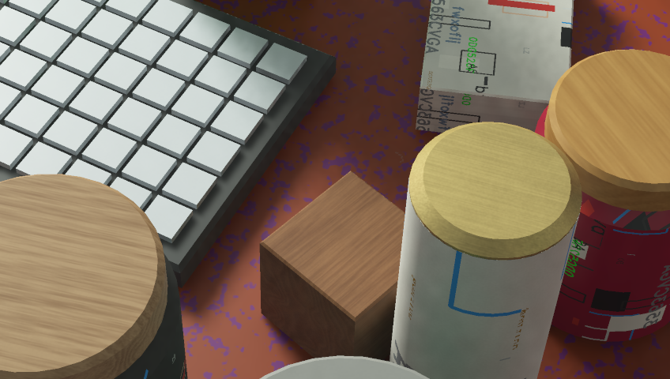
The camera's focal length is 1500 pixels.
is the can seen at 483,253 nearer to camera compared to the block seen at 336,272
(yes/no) yes
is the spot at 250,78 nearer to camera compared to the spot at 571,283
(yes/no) no
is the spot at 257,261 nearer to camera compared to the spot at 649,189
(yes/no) no
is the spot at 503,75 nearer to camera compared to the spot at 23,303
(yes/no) no
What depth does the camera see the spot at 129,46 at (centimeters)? 65 cm
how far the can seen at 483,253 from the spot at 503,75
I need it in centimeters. 20 cm
